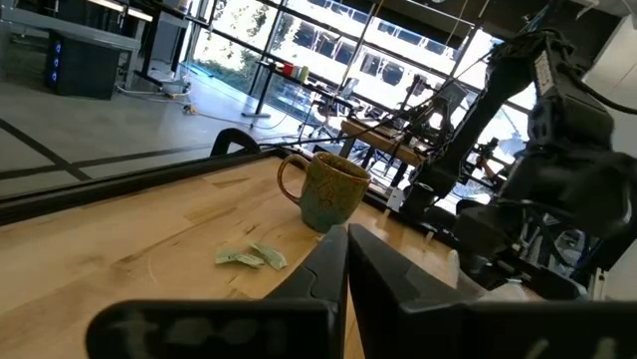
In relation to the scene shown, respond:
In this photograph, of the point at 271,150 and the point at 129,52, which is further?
the point at 129,52

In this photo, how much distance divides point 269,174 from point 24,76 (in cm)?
365.6

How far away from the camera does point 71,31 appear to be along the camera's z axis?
116.34 inches

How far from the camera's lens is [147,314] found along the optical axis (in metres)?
0.04

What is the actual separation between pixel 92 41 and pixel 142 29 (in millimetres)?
824

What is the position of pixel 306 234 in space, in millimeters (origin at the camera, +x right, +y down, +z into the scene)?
(-23, 82, 511)

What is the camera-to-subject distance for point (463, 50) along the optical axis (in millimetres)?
4022

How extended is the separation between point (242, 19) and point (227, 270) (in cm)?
482.0

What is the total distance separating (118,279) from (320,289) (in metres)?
0.30

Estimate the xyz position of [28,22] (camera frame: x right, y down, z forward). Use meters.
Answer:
(-2.507, -1.376, 2.745)

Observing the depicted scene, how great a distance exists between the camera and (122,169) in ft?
7.38

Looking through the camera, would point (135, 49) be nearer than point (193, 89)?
Yes

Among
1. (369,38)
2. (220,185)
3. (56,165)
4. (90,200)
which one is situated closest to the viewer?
(90,200)

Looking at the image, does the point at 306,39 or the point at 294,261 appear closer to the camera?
the point at 294,261

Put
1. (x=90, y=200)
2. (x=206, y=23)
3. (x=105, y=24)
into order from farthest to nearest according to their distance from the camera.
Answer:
(x=206, y=23)
(x=105, y=24)
(x=90, y=200)

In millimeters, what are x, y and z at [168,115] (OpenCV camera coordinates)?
(-1724, -769, 3641)

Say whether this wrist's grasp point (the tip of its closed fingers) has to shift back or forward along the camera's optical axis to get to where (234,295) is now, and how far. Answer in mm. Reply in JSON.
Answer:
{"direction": "forward", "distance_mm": 223}

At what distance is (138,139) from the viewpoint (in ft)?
9.14

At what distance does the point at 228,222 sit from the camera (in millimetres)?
451

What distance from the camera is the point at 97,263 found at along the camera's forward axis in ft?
0.98

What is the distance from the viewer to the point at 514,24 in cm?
393.7

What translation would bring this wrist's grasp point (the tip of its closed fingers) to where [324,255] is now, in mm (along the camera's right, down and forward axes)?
(-9, -1, -29)

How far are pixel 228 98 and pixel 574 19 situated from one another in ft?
15.47

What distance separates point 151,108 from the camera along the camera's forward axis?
3.62m

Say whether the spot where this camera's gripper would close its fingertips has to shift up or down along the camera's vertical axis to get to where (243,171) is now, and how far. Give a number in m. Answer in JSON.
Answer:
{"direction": "up", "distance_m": 0.043}

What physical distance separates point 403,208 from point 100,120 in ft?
9.88

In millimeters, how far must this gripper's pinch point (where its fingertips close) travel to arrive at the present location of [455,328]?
69
